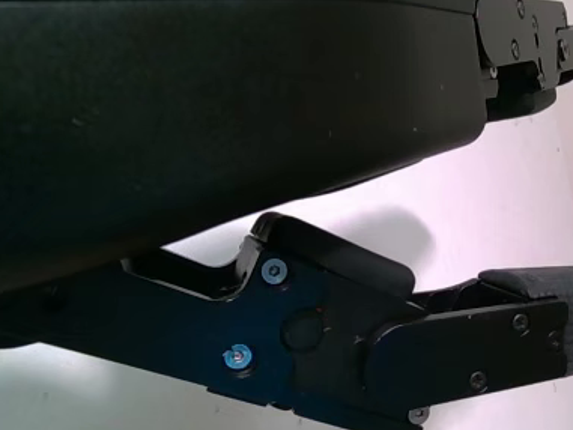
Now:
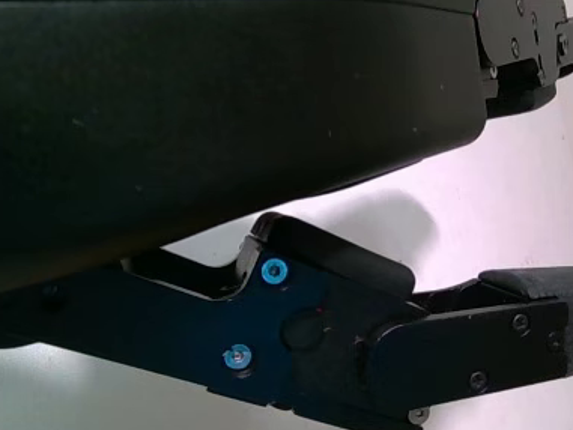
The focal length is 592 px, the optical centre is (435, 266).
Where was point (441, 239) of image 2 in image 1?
[438, 253]
